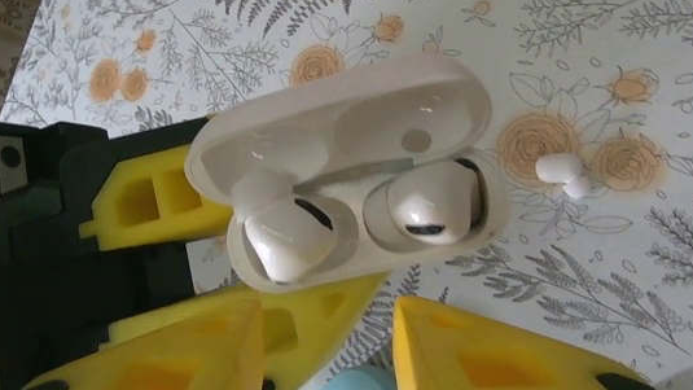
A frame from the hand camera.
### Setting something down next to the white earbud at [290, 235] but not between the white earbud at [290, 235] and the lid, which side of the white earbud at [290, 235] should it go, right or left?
Left.

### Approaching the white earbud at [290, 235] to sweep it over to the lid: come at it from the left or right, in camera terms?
Left.

